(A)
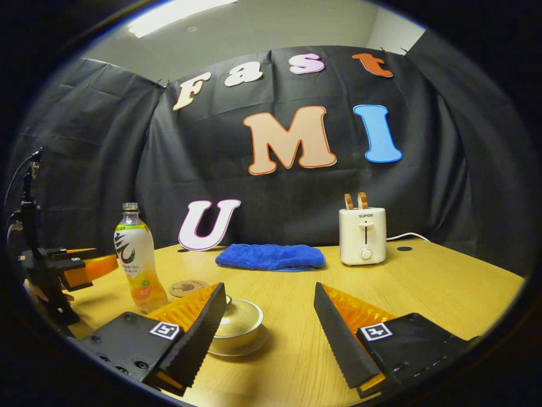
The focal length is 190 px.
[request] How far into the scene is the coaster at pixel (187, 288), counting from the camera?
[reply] 35.8 cm.
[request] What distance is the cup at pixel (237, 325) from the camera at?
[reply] 14.7 cm.
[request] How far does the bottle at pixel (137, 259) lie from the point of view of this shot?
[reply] 20.2 cm.
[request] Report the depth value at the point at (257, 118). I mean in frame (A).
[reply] 85.7 cm.
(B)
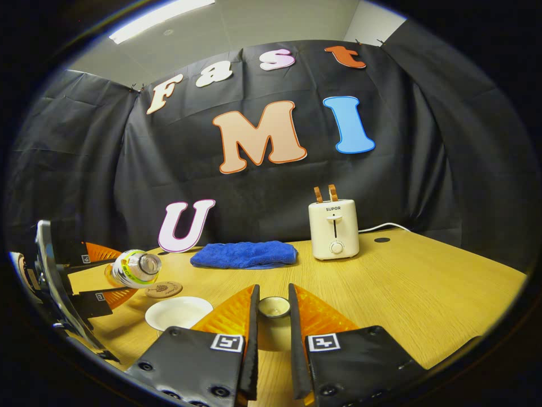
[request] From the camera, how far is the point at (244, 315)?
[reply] 8.7 cm.
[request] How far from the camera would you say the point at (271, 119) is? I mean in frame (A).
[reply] 83.1 cm.
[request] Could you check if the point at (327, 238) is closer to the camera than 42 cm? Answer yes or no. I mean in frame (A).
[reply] No.
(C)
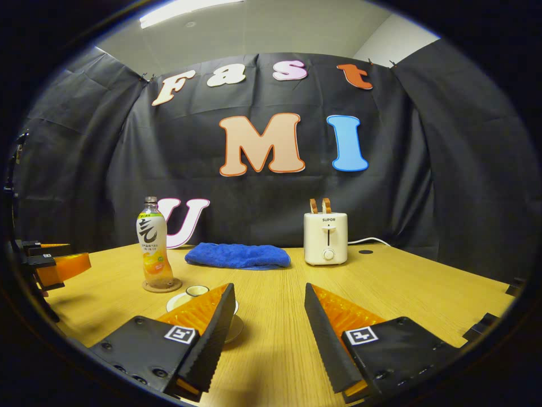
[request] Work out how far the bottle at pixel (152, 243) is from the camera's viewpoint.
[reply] 30.6 cm.
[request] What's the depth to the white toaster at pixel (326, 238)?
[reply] 50.4 cm.
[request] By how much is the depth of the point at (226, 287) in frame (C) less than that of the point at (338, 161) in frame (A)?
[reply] 61.0 cm.
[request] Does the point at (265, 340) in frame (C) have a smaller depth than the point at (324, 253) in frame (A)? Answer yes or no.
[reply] Yes.
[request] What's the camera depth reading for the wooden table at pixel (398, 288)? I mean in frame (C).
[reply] 27.1 cm.
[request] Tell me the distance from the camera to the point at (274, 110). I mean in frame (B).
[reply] 77.5 cm.
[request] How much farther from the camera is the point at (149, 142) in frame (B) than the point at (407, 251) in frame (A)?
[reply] 47.1 cm.
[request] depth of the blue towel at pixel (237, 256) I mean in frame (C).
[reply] 57.5 cm.
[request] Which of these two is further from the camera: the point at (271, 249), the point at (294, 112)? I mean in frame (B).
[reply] The point at (294, 112).
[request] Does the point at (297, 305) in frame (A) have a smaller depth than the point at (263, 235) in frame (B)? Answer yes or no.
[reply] Yes.
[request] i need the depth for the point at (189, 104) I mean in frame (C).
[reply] 90.9 cm.
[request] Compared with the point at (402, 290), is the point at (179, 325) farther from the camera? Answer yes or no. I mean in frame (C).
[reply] No.
